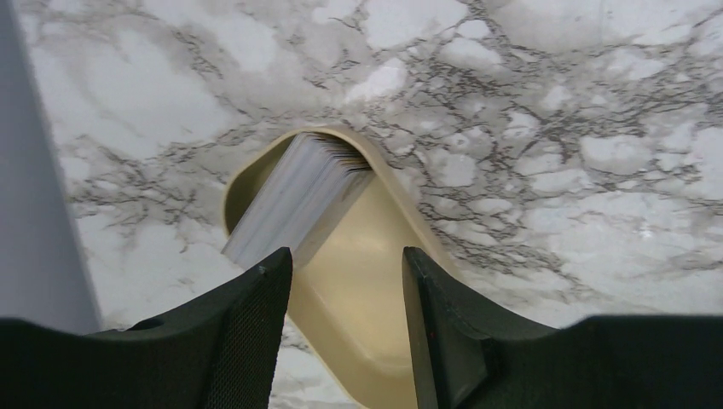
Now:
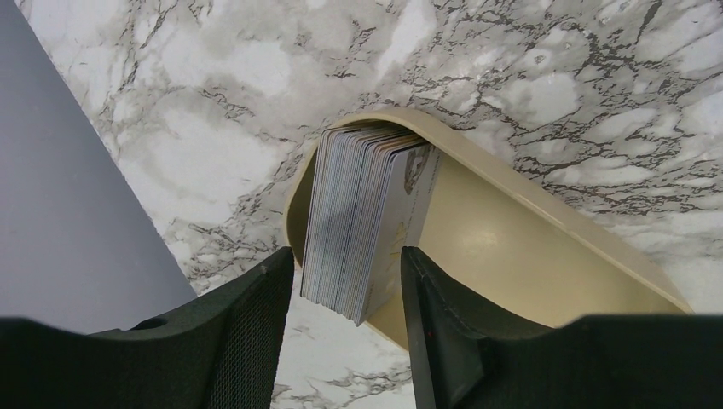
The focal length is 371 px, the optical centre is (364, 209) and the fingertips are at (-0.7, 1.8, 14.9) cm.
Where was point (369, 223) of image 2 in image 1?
[308, 215]
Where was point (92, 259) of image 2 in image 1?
out of view
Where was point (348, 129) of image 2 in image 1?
[318, 137]
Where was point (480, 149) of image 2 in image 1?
[400, 186]
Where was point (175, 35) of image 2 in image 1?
out of view
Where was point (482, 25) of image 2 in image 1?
[434, 101]
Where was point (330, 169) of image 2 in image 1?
[294, 163]
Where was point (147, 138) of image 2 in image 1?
[86, 43]
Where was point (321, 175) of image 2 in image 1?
[284, 164]
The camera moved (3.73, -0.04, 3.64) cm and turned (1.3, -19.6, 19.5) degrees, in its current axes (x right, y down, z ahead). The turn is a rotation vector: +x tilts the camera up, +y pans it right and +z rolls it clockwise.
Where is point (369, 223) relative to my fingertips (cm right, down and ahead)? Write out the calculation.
In image 1: (308, 215)
Lens distortion: small
Without the rotation = (308, 215) rotated by (-1.3, 19.6, -19.5) degrees = (441, 220)
Parallax in x = 441 - 369 = 72 px
Pixels from centre = 441 - 364 = 77 px
Depth = (focal length × move right - pixels from centre × move ahead) / parallax = (371 × 3.73 - 77 × 3.64) / 72 = (1383.83 - 280.28) / 72 = 1103.55 / 72 = 15.3 cm
Right of the camera = (x - centre x) × depth / focal length = (369 - 364) × 15.3 / 371 = 0.2 cm
Down from the camera = (y - centre y) × depth / focal length = (223 - 209) × 15.3 / 371 = 0.6 cm
From the fingertips = (right, down, depth) - fingertips = (0.2, 0.6, 15.3) - (-0.7, 1.8, 14.9) = (0.9, -1.2, 0.4) cm
Would closing now pinch that exact spot? maybe
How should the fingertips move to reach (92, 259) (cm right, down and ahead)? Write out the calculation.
In image 1: out of view, so can't triangulate
Depth ≈ 28.9 cm
Right of the camera ≈ -21.5 cm
Down from the camera ≈ 4.0 cm
From the fingertips = (right, down, depth) - fingertips = (-21.5, 4.0, 28.9) - (-0.7, 1.8, 14.9) = (-20.8, 2.2, 14.0) cm
Would closing now pinch that exact spot? no
